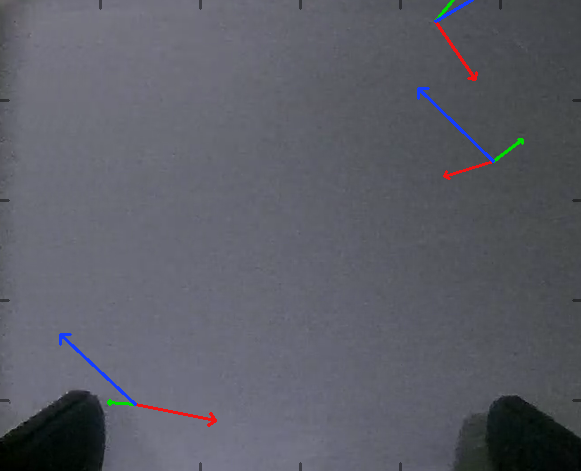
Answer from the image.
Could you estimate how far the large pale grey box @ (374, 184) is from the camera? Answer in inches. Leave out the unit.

6.8

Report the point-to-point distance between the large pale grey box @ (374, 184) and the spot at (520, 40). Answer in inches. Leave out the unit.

3.4

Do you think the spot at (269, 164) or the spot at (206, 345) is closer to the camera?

spot at (206, 345)

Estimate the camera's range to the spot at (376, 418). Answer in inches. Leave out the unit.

5.7

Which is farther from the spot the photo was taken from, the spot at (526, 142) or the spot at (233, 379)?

spot at (526, 142)

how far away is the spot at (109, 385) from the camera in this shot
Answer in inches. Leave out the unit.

5.6

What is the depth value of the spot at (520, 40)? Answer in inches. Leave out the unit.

8.2

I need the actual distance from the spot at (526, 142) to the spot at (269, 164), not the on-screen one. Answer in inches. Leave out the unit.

3.0

